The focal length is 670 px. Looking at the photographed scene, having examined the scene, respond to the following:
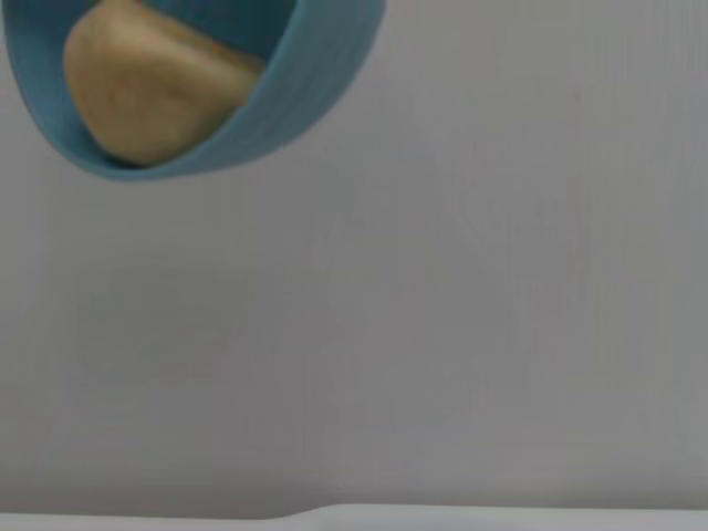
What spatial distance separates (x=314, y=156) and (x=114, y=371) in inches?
8.42

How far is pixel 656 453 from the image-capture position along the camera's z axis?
45.8 cm

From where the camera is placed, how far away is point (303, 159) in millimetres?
447

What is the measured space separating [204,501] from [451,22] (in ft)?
1.24

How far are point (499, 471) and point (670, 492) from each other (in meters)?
0.12

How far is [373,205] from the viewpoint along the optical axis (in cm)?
44.9

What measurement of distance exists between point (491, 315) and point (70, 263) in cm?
29.7

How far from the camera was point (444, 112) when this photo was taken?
435 millimetres

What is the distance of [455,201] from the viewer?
1.456 feet

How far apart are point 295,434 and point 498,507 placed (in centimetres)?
15.1

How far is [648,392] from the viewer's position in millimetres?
452

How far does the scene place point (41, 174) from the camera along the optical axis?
46.9 centimetres

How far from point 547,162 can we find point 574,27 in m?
0.08

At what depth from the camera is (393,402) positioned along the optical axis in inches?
18.49

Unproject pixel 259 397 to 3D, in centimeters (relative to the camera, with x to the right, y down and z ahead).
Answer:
(-7.3, 9.3, 47.9)

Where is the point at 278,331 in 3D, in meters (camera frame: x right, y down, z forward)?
(-0.058, 0.045, 0.470)

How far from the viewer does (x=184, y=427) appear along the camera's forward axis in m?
0.49

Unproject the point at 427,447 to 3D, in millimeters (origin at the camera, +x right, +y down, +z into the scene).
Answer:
(46, 127, 473)
